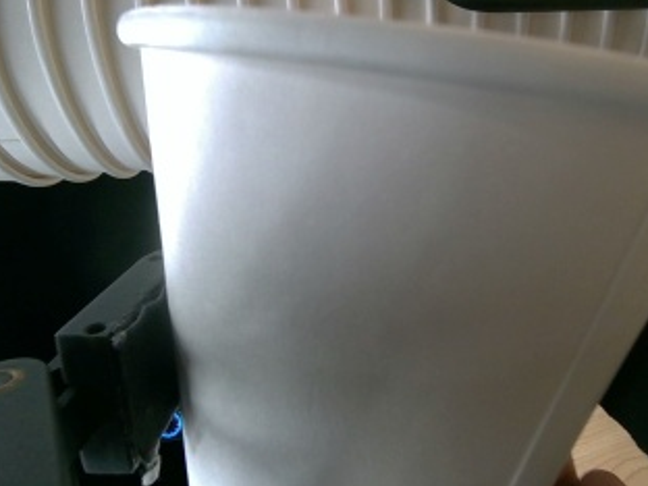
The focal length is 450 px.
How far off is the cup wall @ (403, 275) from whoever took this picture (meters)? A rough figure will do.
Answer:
~0.05 meters
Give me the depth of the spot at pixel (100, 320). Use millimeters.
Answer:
~68 millimeters
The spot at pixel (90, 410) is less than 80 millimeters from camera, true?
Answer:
yes
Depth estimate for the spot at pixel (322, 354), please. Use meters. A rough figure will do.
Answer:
~0.06 meters
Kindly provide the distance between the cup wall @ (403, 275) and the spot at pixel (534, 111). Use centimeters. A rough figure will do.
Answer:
~2 centimeters
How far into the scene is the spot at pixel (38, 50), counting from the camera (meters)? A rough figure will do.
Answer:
~0.13 meters
